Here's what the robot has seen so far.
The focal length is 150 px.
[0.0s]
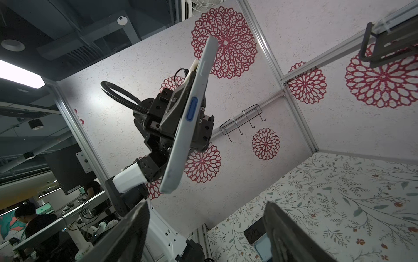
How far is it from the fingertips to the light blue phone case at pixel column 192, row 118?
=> 5.9 centimeters
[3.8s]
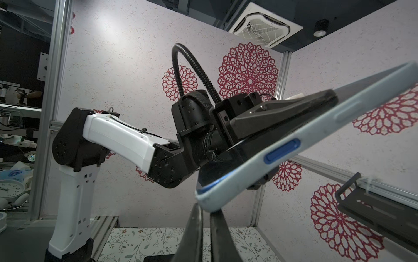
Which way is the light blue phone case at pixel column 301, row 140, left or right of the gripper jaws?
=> right
